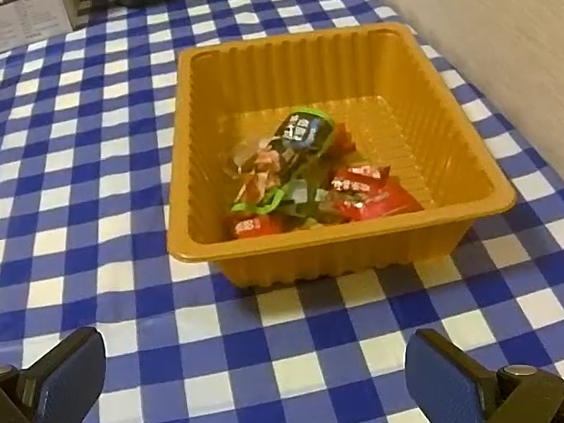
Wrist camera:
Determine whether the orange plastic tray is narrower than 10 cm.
No.
